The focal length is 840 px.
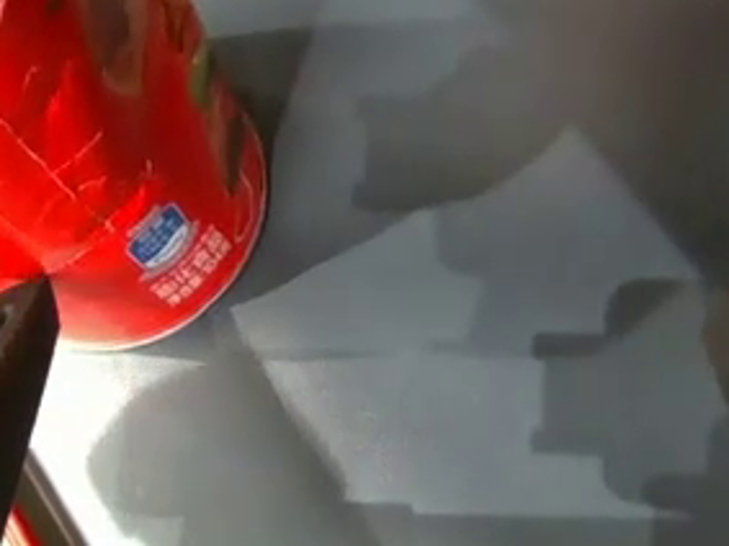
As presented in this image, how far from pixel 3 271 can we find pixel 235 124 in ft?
0.18

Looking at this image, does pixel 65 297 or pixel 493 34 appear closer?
pixel 65 297

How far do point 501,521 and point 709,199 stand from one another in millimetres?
82

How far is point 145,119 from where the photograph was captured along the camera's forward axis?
11.2 cm

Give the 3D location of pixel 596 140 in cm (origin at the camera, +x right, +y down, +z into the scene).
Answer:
(5.1, -2.9, 19.0)

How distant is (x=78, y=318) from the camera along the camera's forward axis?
0.14m

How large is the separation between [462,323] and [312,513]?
0.05 m

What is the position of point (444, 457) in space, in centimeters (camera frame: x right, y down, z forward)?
(1.6, 3.8, 17.2)

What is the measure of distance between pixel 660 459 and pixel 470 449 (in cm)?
3.8

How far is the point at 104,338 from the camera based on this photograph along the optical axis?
0.530 ft

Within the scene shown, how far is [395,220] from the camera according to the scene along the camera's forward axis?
18.7 cm

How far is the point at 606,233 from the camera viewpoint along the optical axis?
0.604 feet

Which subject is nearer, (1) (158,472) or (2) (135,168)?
(2) (135,168)

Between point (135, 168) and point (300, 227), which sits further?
point (300, 227)

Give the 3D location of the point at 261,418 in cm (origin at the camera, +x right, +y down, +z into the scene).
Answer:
(-2.2, 3.1, 17.6)

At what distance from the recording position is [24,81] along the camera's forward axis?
88 mm

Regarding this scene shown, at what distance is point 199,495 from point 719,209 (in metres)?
0.13

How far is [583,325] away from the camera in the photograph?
0.18m

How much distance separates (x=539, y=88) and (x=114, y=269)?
0.11 meters

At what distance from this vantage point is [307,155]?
19.3 centimetres

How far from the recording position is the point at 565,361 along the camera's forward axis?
0.579ft
